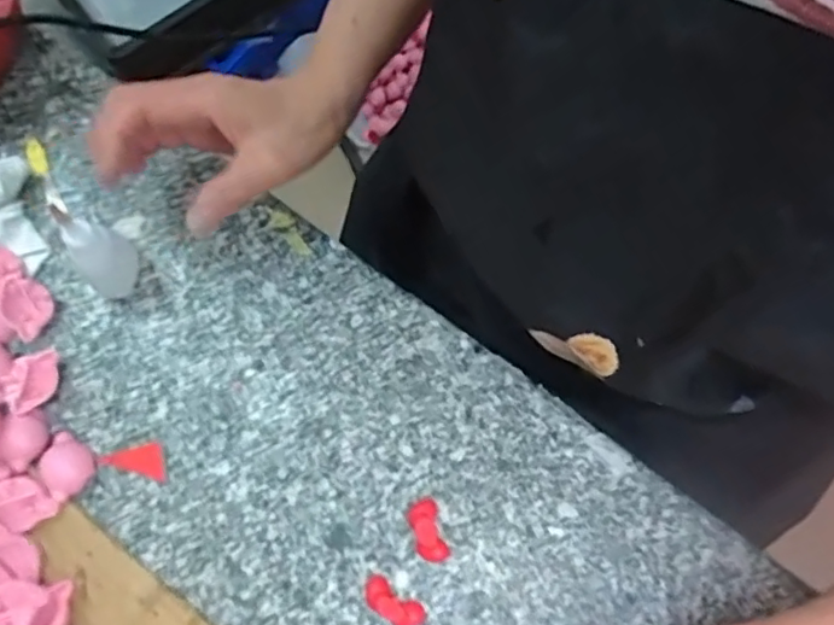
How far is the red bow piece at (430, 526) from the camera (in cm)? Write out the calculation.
Opposite edges: (419, 499), (437, 562)
Actual size ≈ 3.5 cm
Size in the image = √((437 - 419)² + (562 - 499)²) = 66 px
Focal length ≈ 680 px
Distance = focal length · actual size / size in the image = 680 · 3.5 / 66 = 36.1 cm
